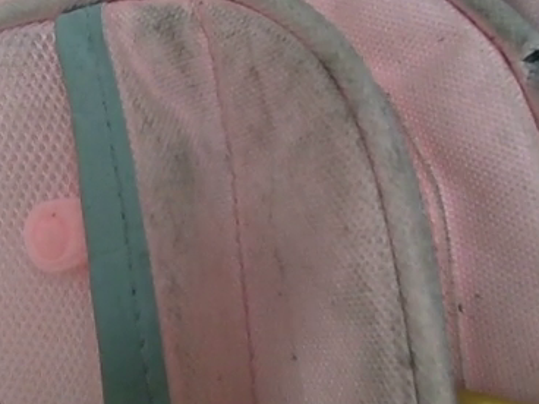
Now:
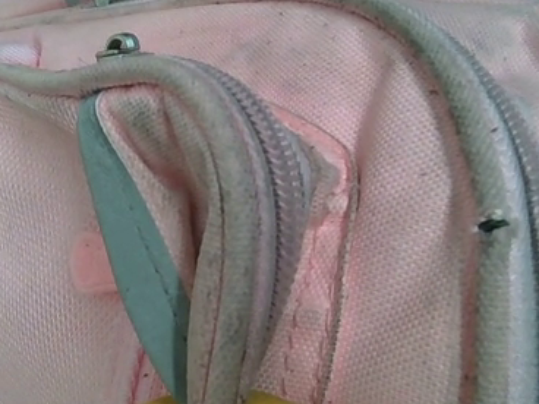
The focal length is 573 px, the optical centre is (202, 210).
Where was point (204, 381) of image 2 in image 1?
moved
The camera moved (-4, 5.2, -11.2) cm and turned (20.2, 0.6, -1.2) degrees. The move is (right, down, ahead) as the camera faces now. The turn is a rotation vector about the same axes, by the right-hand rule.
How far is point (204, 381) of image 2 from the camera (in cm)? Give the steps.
In image 1: it moved, so can't triangulate
Depth by eye ≈ 7.9 cm
